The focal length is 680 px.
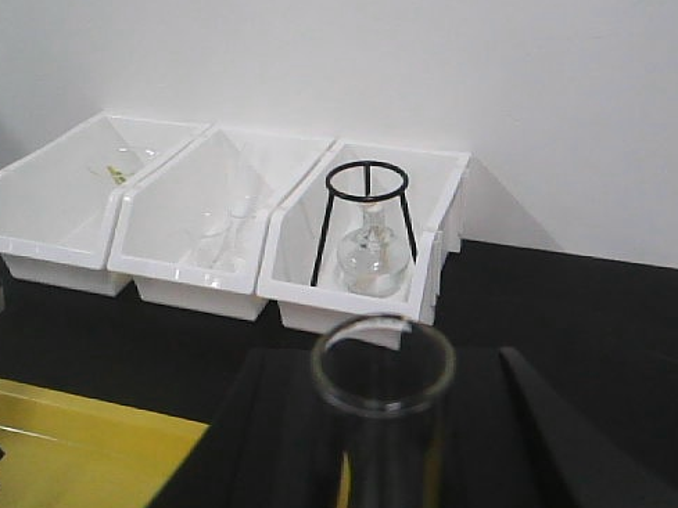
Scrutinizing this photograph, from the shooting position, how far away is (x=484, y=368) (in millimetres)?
106

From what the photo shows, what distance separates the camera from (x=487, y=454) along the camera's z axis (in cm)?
8.8

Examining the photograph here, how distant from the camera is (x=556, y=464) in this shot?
0.078 m

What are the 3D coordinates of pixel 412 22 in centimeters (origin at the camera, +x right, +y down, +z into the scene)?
(7.5, -23.6, 68.5)

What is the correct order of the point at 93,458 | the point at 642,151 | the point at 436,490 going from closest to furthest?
the point at 436,490 < the point at 93,458 < the point at 642,151

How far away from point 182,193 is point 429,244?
1.001 ft

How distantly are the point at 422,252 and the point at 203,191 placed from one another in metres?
0.314

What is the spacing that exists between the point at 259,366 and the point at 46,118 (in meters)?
0.909

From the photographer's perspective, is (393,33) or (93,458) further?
(393,33)

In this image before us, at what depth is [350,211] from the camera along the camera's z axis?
0.663m

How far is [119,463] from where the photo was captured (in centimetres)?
54.9

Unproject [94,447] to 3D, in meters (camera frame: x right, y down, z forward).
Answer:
(-0.190, 0.152, 0.563)

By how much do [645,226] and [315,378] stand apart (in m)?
0.702

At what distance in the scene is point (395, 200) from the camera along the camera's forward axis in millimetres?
648

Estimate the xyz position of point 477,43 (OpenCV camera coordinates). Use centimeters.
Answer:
(13.9, -21.2, 67.4)

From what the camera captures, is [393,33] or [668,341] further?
[393,33]

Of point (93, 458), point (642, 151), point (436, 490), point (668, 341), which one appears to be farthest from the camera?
point (642, 151)

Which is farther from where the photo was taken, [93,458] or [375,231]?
[375,231]

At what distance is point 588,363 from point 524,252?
7.35 inches

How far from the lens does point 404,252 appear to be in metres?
0.680

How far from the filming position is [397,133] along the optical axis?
0.757 meters

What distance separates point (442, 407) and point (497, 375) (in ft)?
0.056

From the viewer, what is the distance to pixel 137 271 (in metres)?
0.669
